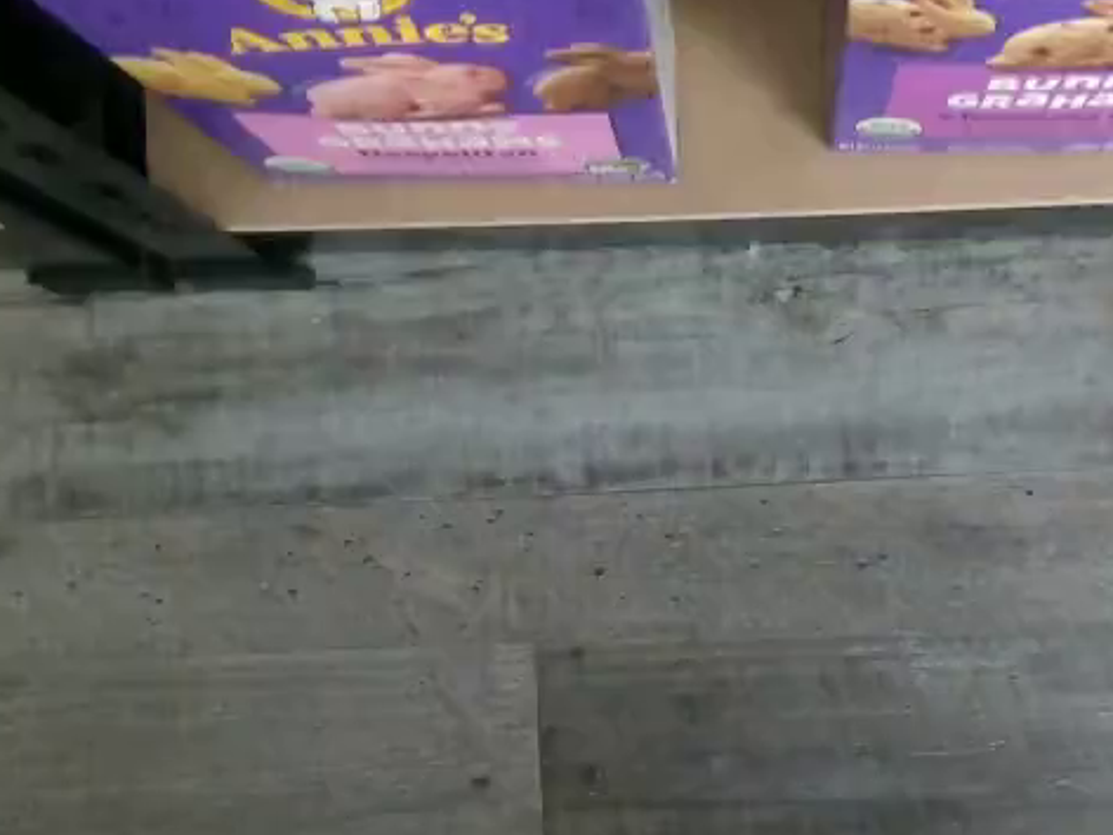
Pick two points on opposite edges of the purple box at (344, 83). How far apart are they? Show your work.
Physical size ≈ 13.7 cm
Opposite edges: (145, 83), (670, 83)
Size in the image = 670 - 145 = 525 px
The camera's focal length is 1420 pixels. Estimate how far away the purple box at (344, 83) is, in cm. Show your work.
Distance = focal length · physical size / size in the image = 1420 · 13.7 / 525 = 37.1 cm
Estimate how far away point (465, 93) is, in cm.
37.9
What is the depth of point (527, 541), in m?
0.552
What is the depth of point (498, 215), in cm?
48.6
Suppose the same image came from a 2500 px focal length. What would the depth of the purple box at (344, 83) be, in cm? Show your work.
Distance = focal length · physical size / size in the image = 2500 · 13.7 / 525 = 65.2 cm
